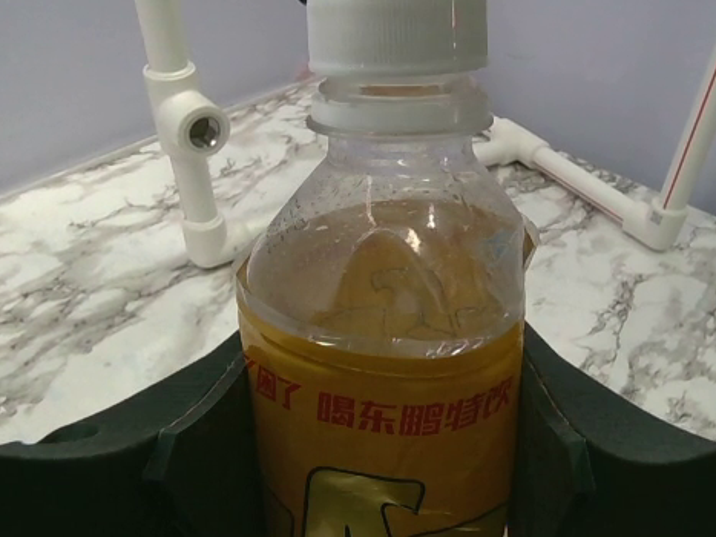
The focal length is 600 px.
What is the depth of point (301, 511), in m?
0.102
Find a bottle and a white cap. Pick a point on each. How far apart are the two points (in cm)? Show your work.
Bottle: at (382, 330), depth ≈ 9.0 cm
White cap: at (394, 29), depth ≈ 8.7 cm
Difference in the image plane ≈ 4.4 cm
Depth difference = 9.0 − 8.7 = 0.3 cm
Total distance = √(difference in the image plane² + depth difference²) = √(4.4² + 0.3²) = 4.4 cm
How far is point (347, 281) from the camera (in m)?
0.093
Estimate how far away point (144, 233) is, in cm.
54.1
